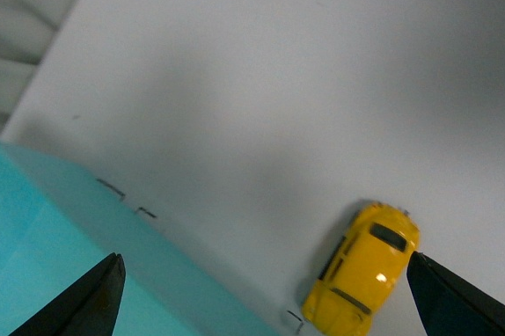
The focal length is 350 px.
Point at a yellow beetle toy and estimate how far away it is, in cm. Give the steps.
Pixel: (363, 273)
Edge pixels: (325, 335), (398, 209)
Apparent span = sqrt((398 - 325)^2 + (335 - 209)^2) = 146 px
Real span: about 9.9 cm
Depth = focal length * real span / apparent span = 350 * 9.9 / 146 = 23.7 cm
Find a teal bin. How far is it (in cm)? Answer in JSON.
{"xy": [26, 256], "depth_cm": 35.9}
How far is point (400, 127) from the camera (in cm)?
27.0
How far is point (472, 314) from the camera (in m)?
0.076
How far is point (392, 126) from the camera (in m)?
0.272
